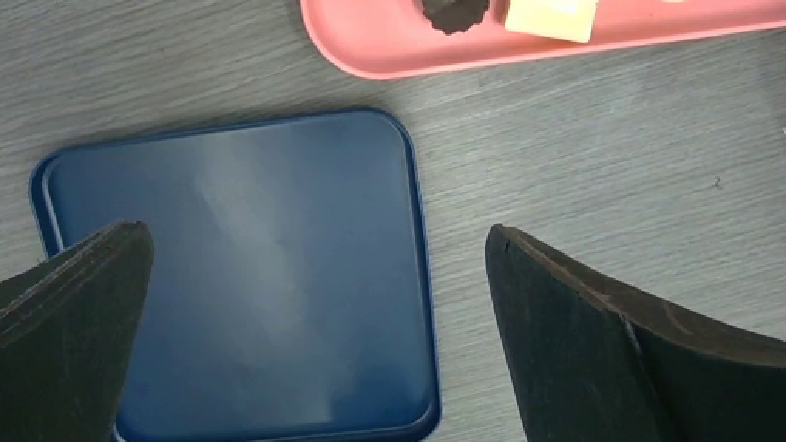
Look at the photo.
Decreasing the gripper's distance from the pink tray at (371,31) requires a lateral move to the right.
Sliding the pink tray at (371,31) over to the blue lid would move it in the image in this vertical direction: down.
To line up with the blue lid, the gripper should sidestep left.
